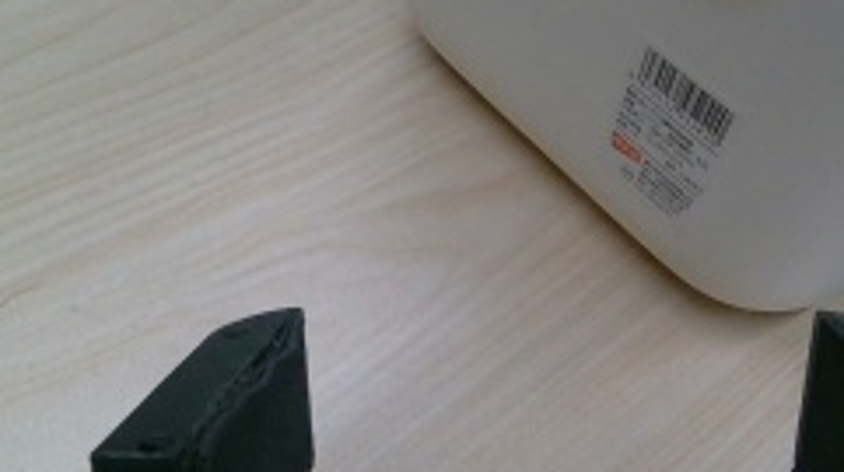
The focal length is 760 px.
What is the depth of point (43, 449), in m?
0.165
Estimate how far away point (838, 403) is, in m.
0.093
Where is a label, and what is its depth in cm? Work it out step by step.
Location: (670, 127)
Endpoints: (625, 105), (708, 170)
Apparent size = √((708 - 625)² + (170 - 105)²) = 105 px
Actual size ≈ 2.4 cm
Distance from the camera = focal length · actual size / apparent size = 760 · 2.4 / 105 = 17.4 cm
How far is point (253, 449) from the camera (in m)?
0.080
